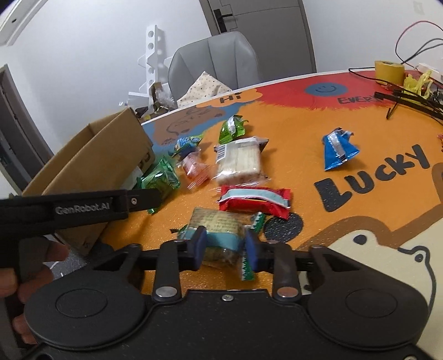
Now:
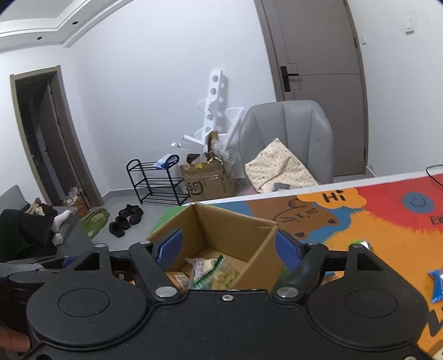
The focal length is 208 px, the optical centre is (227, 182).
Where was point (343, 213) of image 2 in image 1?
[233, 107]
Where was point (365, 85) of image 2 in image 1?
[305, 17]
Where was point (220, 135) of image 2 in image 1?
[164, 85]
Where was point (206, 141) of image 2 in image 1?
[150, 92]
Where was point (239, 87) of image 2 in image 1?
[176, 37]
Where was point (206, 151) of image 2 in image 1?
[152, 102]
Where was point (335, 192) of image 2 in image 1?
[234, 94]
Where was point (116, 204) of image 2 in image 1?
hidden
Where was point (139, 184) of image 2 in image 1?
hidden
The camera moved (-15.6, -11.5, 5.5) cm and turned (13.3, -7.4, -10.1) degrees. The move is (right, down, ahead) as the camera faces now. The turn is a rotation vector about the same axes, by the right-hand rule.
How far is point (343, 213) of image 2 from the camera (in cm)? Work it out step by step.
Match in image 1: (233, 107)
Lens distortion: too large to triangulate
Estimated depth ~ 38.1 cm
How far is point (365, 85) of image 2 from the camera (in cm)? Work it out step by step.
Match in image 1: (305, 17)
Lens distortion: too large to triangulate
Estimated depth ~ 144.3 cm
